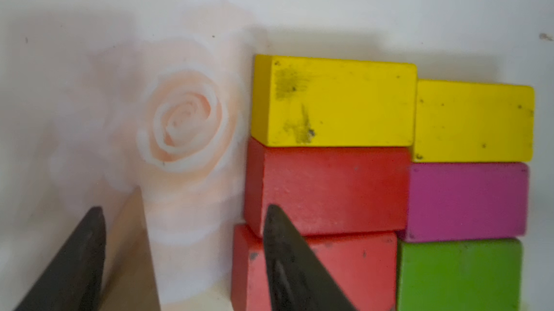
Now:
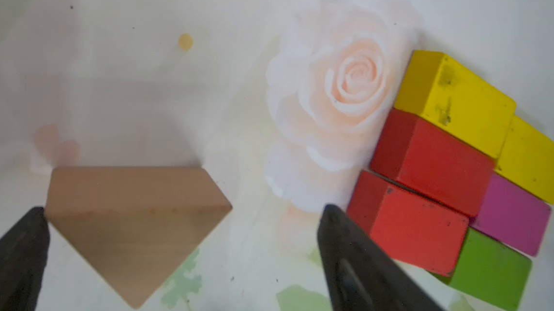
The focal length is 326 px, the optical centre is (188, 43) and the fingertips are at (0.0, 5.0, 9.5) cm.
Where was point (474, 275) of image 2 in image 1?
[433, 297]
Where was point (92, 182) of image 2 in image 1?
out of view
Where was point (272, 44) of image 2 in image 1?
[45, 137]
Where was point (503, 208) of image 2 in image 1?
[445, 200]
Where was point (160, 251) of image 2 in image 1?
out of view
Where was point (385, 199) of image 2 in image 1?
[250, 268]
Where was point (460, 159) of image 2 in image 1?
[352, 170]
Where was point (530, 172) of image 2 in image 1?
[473, 138]
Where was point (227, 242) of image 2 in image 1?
out of view
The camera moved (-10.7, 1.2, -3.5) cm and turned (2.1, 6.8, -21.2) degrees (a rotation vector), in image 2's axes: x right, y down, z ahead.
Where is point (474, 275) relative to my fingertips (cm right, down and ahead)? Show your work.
In image 1: (433, 297)
Lens distortion: small
Without the rotation = (433, 297) rotated by (-2.1, -6.8, 21.2) degrees = (281, 364)
Disparity in x = 281 - 474 = -193 px
Pixels from centre = 281 - 188 = 93 px
Depth = (focal length * move right - pixels from centre * move ahead) / disparity = (326 * (-10.7) - 93 * (-3.5)) / (-193) = (-3488.2 - (-325.5)) / (-193) = -3162.7 / (-193) = 16.4 cm
Right of the camera: about 14.5 cm
Down from the camera: about 11.0 cm
Offset = (right, down, depth) - fingertips = (14.5, 11.0, 16.4) - (0.0, 5.0, 9.5) = (14.5, 6.0, 6.9) cm
Between the fingers? no
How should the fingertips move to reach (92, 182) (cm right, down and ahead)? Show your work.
In image 1: out of view, so can't triangulate
Depth: about 10.9 cm
Right of the camera: about -3.2 cm
Down from the camera: about 4.4 cm
Offset = (right, down, depth) - fingertips = (-3.2, 4.4, 10.9) - (0.0, 5.0, 9.5) = (-3.2, -0.6, 1.4) cm
Between the fingers? no
